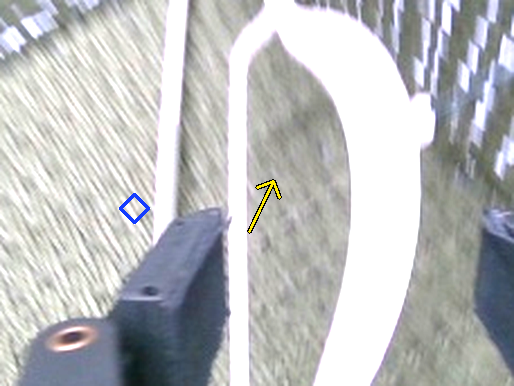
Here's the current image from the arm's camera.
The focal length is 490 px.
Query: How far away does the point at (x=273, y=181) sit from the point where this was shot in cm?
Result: roughly 22 centimeters
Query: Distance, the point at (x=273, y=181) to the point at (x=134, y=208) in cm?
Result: roughly 6 centimeters
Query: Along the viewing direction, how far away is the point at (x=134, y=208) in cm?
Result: roughly 23 centimeters
